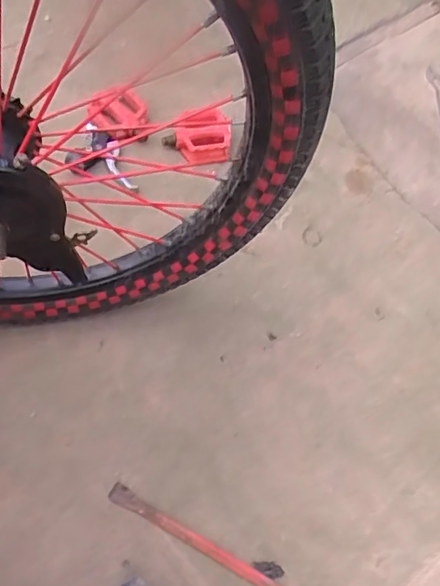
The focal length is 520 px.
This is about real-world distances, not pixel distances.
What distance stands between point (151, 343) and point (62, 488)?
0.191 m

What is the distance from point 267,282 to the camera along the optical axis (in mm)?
662

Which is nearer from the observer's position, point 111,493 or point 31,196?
point 31,196

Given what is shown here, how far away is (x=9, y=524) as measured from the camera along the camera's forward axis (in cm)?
49.5

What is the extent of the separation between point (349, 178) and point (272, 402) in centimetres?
33.5

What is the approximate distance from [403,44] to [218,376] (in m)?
0.594

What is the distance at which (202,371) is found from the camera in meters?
0.598

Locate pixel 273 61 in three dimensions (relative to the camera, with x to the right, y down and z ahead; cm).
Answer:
(3.1, -14.1, 34.0)

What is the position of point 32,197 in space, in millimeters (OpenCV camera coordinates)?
(-137, -69, 372)

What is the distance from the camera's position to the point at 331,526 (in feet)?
1.775

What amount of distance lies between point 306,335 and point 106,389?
0.822 ft

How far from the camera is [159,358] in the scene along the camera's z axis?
23.59 inches

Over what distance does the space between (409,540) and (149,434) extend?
299 mm

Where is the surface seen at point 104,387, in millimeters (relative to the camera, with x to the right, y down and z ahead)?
(-132, 109, 574)

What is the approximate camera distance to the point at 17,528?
494 mm

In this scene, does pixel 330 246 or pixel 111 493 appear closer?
pixel 111 493

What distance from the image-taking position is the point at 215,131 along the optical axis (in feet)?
2.288

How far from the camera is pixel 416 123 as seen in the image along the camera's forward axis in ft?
2.603

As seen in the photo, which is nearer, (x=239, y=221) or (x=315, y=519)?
(x=239, y=221)

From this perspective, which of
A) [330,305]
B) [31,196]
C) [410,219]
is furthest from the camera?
[410,219]

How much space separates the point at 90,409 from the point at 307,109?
1.224 ft

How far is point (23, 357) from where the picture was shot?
58.3 centimetres

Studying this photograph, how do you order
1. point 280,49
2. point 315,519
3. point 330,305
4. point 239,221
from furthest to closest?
point 330,305
point 315,519
point 239,221
point 280,49
